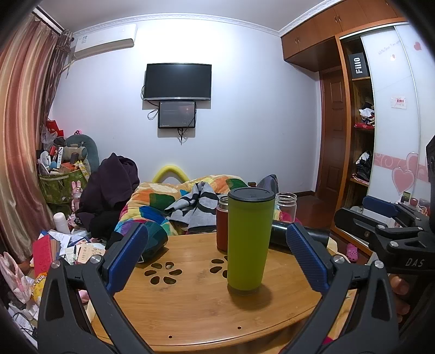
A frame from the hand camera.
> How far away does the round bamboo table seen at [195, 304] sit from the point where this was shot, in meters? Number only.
0.212
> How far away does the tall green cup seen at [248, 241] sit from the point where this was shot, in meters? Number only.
0.208
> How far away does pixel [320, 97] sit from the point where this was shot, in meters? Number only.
2.064
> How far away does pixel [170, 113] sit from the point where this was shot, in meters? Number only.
1.641
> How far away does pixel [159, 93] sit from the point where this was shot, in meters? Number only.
1.557
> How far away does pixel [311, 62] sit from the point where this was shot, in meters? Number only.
1.704
